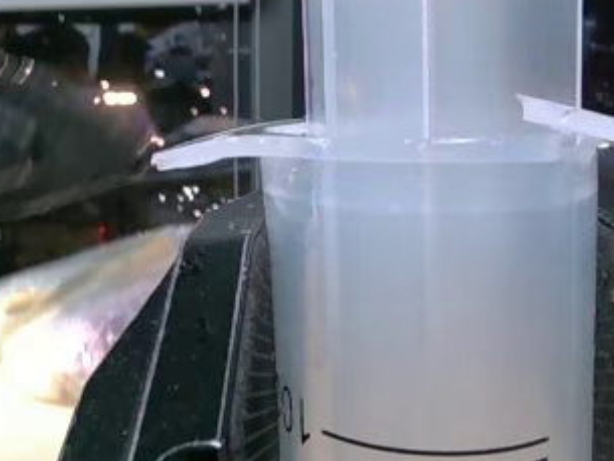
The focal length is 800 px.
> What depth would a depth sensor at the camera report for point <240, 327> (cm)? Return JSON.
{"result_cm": 7.1}
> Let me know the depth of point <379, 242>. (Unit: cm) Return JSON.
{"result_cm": 7.4}
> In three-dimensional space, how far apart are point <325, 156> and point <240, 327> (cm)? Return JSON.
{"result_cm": 1.8}
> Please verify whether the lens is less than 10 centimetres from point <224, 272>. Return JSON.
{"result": true}
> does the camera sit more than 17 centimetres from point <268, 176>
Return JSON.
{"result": false}
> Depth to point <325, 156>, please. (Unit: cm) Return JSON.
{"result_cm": 7.7}
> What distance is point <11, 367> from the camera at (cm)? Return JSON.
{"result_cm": 58.1}
